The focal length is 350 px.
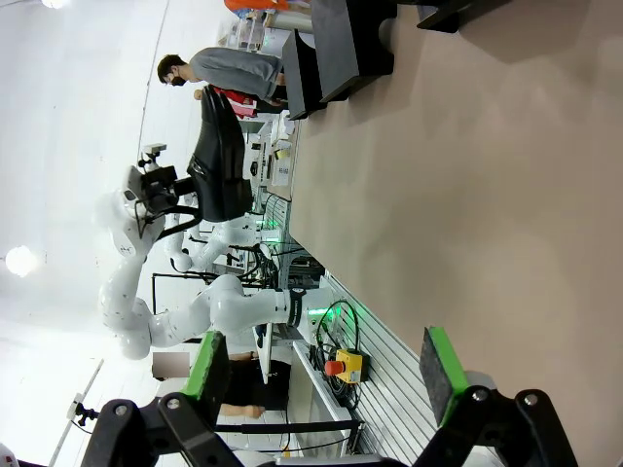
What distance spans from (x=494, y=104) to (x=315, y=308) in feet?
2.848

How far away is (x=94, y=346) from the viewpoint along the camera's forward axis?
146.14 inches

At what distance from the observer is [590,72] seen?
0.192m

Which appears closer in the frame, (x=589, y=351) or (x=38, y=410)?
(x=589, y=351)

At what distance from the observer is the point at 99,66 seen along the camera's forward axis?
435.3 centimetres

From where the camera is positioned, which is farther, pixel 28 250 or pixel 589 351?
pixel 28 250

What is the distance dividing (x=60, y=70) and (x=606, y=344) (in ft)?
21.014

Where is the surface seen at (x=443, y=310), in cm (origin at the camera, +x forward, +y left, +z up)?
(38.1, -15.0, -8.1)

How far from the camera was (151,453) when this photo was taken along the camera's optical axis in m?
0.090

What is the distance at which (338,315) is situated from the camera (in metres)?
1.068

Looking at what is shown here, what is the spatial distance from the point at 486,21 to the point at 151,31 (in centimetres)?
596.0

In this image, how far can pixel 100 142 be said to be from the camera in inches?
177.32

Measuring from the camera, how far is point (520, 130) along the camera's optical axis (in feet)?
0.912

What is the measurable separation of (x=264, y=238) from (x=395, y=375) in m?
1.790

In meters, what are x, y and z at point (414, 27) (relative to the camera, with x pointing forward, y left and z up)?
(0.468, -0.160, 0.333)

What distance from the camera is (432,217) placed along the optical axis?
41.9 cm

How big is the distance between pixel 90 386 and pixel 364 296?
145.06 inches

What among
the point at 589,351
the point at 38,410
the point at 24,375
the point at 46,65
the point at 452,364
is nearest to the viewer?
the point at 452,364

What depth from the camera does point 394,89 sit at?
53.4 cm

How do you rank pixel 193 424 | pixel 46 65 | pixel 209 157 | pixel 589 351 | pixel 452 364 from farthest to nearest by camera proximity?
pixel 46 65
pixel 209 157
pixel 589 351
pixel 452 364
pixel 193 424

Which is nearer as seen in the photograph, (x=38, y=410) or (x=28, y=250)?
(x=38, y=410)

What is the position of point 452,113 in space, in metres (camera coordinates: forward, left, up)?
(0.383, -0.168, 0.153)

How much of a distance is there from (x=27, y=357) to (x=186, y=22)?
540.3 centimetres
